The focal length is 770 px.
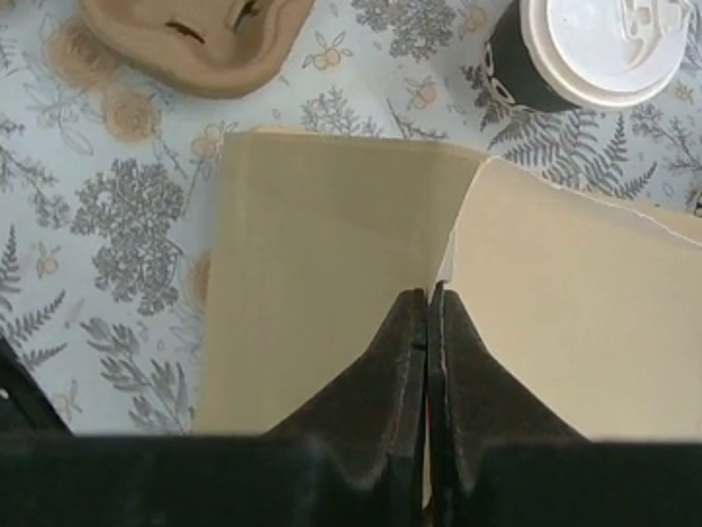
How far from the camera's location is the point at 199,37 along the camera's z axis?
1.334 feet

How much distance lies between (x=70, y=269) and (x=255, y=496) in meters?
0.421

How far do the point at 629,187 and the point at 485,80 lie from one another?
0.388ft

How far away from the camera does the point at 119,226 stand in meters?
0.432

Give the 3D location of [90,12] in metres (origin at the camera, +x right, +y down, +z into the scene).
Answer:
(-0.120, -0.117, 0.361)

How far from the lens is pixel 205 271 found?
439mm

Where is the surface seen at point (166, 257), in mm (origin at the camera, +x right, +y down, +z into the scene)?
(-101, -4, 436)

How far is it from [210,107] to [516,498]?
1.392ft

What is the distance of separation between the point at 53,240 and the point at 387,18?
8.90 inches

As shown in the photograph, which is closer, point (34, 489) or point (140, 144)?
point (34, 489)

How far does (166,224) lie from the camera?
17.15 inches

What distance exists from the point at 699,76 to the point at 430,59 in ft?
0.620

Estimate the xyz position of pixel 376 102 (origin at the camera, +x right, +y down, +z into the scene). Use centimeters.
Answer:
(1.5, -9.7, 45.2)

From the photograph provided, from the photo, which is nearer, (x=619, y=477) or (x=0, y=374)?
(x=619, y=477)

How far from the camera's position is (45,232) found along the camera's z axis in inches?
16.77

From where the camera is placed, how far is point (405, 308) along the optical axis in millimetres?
131

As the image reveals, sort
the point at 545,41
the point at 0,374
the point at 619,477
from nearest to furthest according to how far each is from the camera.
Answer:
1. the point at 619,477
2. the point at 545,41
3. the point at 0,374

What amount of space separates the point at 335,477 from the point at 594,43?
1.140 ft

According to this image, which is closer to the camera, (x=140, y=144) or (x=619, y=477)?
(x=619, y=477)

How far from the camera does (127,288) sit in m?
0.434

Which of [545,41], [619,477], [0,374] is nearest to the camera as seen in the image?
[619,477]

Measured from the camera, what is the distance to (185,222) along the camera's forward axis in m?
0.437

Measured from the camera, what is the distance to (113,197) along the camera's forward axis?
43.1 centimetres
